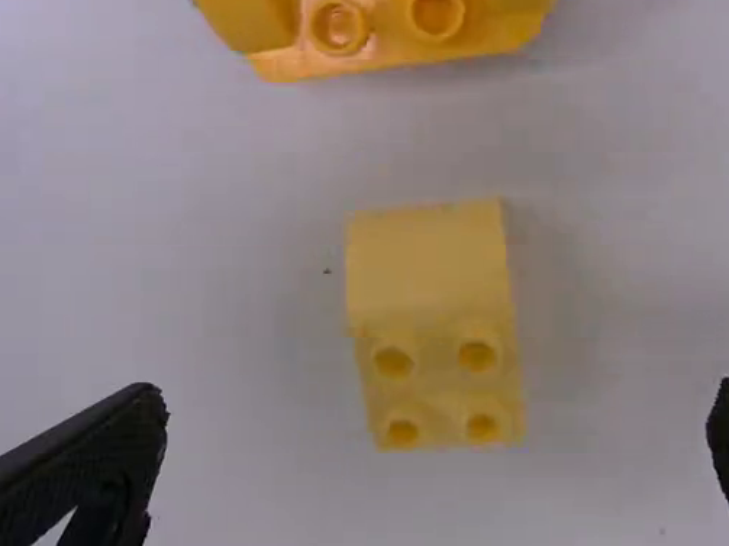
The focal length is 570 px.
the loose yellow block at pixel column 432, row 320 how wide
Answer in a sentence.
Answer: To grasp the loose yellow block at pixel column 432, row 320, the gripper must open about 3.2 centimeters.
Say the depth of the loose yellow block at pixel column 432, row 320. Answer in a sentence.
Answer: Looking through the camera, the loose yellow block at pixel column 432, row 320 is about 10.9 centimeters away.
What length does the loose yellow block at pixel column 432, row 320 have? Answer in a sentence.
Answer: The length of the loose yellow block at pixel column 432, row 320 is about 5.0 centimeters.
